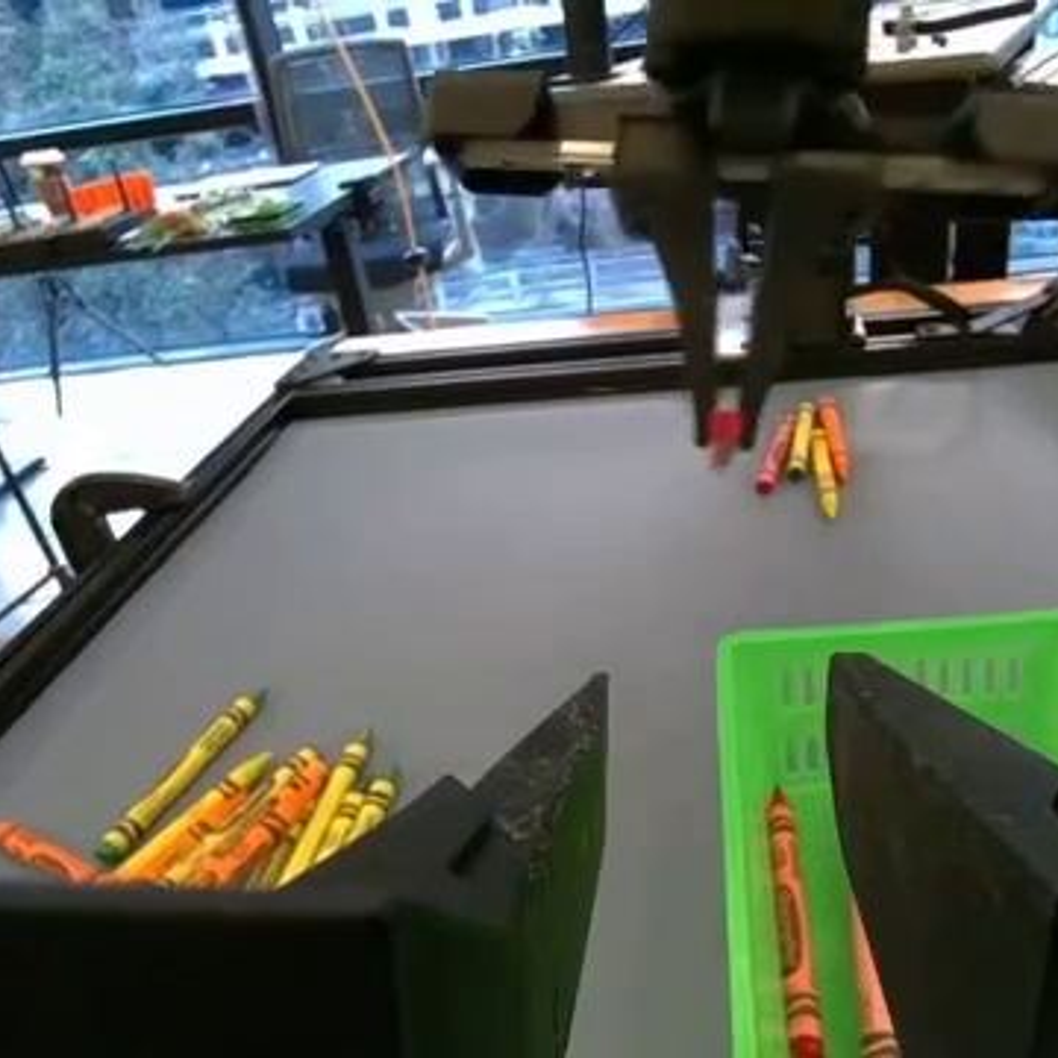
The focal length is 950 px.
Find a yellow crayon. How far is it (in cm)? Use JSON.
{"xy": [119, 839], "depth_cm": 33.0}
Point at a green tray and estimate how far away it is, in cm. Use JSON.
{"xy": [1027, 671], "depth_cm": 29.1}
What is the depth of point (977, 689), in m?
0.296
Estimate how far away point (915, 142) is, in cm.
25.9
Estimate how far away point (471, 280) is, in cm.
324.2
